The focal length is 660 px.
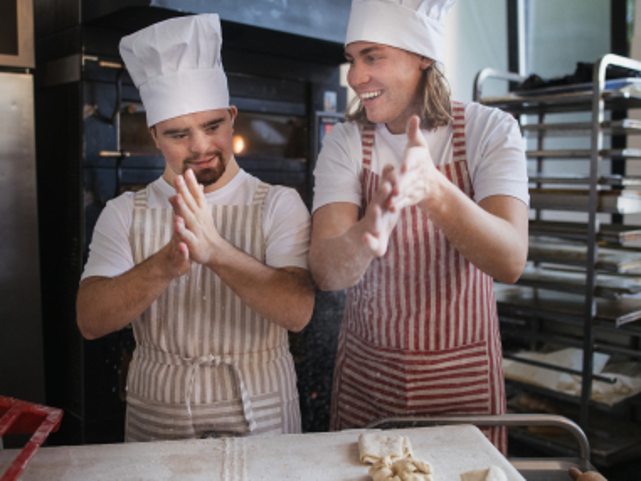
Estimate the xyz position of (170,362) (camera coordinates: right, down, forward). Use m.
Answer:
(-0.33, 0.27, 1.46)

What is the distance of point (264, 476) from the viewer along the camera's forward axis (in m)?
1.08

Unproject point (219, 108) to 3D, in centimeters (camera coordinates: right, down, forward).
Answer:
(-23, -30, 148)

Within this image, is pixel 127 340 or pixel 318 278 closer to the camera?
pixel 318 278

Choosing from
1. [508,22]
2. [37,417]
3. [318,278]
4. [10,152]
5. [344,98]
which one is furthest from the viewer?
[508,22]

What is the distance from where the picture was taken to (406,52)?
1440 millimetres

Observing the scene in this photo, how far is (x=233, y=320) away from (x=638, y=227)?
2.04 metres

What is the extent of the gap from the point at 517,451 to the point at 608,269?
981 millimetres

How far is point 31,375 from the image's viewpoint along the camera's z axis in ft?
7.47

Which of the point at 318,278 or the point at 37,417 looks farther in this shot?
the point at 318,278

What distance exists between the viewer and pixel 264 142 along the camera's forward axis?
278cm

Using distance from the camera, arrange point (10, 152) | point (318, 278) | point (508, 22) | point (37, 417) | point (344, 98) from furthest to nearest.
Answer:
point (508, 22) > point (344, 98) > point (10, 152) > point (318, 278) > point (37, 417)

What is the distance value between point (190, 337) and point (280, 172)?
1.44 m

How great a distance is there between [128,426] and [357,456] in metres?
0.63

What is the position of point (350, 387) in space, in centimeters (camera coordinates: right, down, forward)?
(7, 36, 162)

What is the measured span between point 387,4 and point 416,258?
575mm

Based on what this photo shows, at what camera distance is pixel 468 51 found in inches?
165

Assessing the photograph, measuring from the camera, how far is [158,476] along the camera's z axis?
1.08 m

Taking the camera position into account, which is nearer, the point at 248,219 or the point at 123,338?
the point at 248,219

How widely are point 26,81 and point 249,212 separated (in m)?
1.17

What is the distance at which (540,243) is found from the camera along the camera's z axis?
10.3 feet

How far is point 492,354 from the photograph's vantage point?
1568mm

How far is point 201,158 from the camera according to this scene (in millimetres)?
1432
